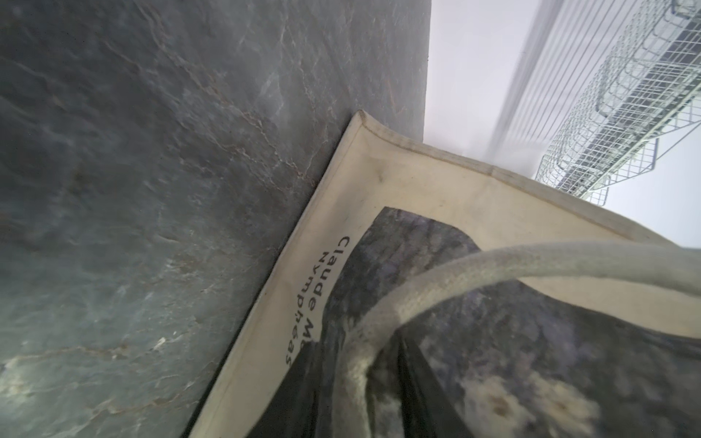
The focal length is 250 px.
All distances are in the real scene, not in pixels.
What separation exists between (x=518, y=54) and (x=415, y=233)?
0.46m

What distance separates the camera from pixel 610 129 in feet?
1.52

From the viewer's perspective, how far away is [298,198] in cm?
20.6

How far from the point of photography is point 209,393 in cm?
17.1

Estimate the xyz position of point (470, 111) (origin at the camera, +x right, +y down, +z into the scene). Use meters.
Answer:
(0.266, -0.224, 0.568)

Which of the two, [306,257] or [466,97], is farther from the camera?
[466,97]

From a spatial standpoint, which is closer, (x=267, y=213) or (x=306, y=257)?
(x=267, y=213)

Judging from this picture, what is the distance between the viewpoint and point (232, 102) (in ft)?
0.43

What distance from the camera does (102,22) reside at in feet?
0.27

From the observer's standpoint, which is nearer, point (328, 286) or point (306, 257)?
point (328, 286)

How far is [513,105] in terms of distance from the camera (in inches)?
20.46

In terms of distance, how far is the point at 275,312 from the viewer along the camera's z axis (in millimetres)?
191

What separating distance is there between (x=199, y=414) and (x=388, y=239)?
17.1 cm

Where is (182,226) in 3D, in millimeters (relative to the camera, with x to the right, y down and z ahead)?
(-87, 5, 123)

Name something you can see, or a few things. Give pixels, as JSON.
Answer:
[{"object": "cream strap handle", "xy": [493, 265]}]

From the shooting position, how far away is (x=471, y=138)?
0.62m

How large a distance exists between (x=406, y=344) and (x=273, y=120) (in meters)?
0.14

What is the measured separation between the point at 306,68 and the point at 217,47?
70 mm
